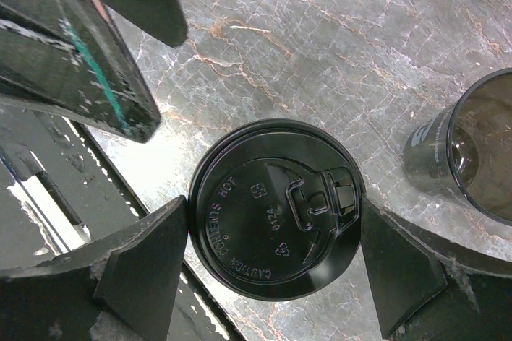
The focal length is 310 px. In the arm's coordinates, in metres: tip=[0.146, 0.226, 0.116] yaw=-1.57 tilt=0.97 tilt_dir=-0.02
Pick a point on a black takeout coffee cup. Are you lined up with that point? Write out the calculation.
Black takeout coffee cup: at (262, 240)
Spot straight below the gripper: (274, 203)
Offset right in the picture ≈ -0.006 m
Offset up in the picture ≈ -0.017 m
Picture right, in the arm's axes = (cos(yaw), sin(yaw)) = (cos(-1.57), sin(-1.57)) = (0.001, -1.000)
Picture up, in the arm's axes = (-sin(yaw), cos(yaw)) = (1.000, 0.001)
Move = offset right · picture right + offset up · picture up = -0.006 · (0.001, -1.000) + (-0.017) · (1.000, 0.001) = (-0.017, 0.006) m
Goal = tip + move = (0.146, 0.226) + (-0.017, 0.006) = (0.129, 0.232) m
Distance to move = √((-0.017)² + 0.006²) = 0.018 m
Lined up (within 0.02 m)? 0.018 < 0.02, so yes
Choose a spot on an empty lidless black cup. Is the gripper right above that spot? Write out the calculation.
Empty lidless black cup: at (508, 146)
Spot straight below the gripper: (274, 203)
Offset right in the picture ≈ 0.172 m
Offset up in the picture ≈ 0.039 m
Picture right, in the arm's axes = (cos(yaw), sin(yaw)) = (cos(-1.57), sin(-1.57)) = (0.001, -1.000)
Picture up, in the arm's axes = (-sin(yaw), cos(yaw)) = (1.000, 0.001)
Move = offset right · picture right + offset up · picture up = 0.172 · (0.001, -1.000) + 0.039 · (1.000, 0.001) = (0.039, -0.172) m
Goal = tip + move = (0.146, 0.226) + (0.039, -0.172) = (0.185, 0.054) m
Distance to move = √(0.039² + (-0.172)²) = 0.176 m
Lined up (within 0.02 m)? 0.176 ≥ 0.02, so no
